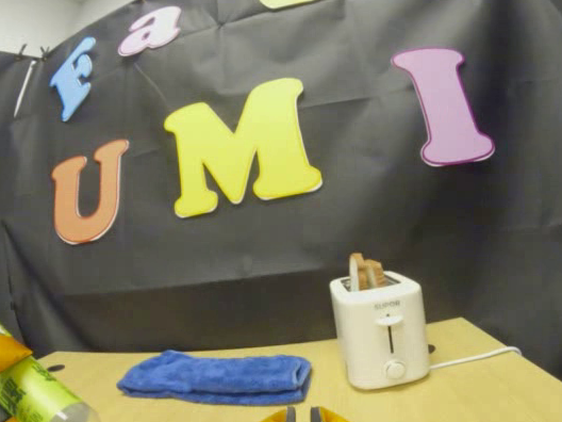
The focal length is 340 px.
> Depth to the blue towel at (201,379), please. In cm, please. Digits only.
49.5
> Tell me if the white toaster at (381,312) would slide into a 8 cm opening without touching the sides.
no
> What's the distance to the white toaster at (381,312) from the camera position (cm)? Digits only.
43.9
